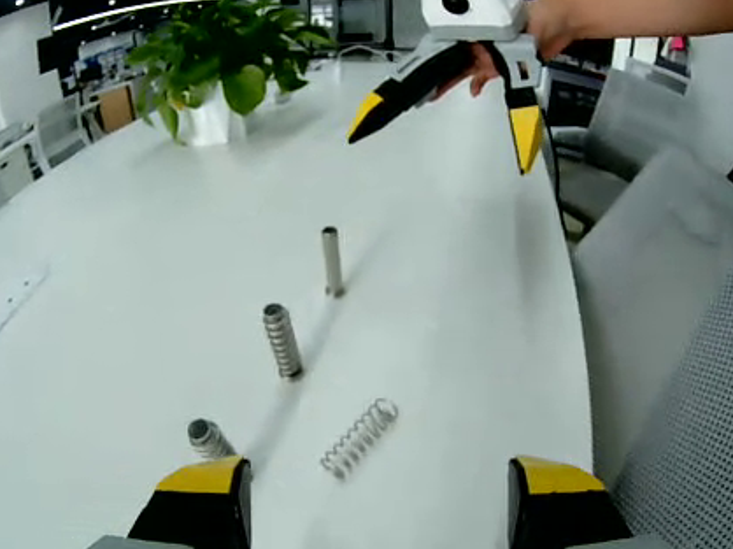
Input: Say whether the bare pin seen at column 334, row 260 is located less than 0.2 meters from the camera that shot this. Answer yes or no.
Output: no
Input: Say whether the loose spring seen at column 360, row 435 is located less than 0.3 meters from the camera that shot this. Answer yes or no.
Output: yes
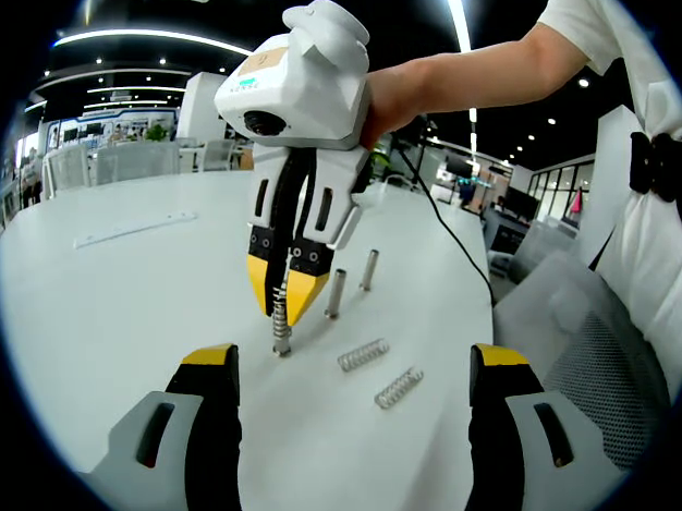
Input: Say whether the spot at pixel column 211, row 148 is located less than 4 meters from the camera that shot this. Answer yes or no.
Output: yes
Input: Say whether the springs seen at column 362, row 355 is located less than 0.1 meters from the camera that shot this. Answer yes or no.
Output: no
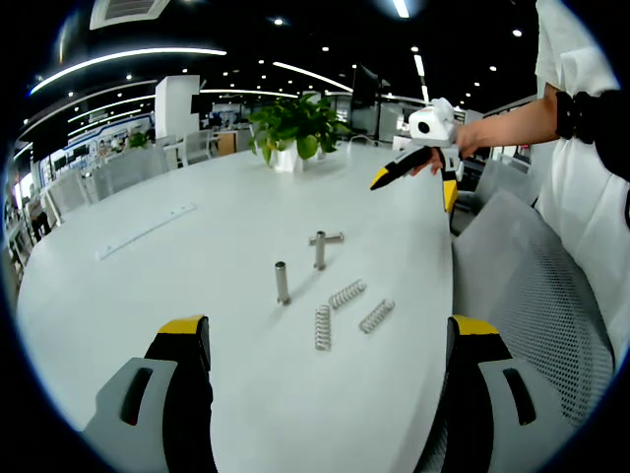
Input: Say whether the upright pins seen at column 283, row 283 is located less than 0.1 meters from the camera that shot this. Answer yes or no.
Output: no
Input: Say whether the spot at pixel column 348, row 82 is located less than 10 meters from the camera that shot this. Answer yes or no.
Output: yes
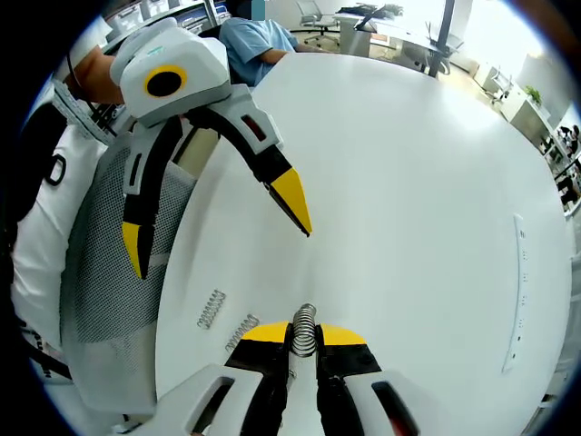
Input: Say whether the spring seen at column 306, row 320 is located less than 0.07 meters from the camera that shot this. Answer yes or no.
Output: no
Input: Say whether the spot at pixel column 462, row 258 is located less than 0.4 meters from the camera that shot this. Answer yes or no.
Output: yes
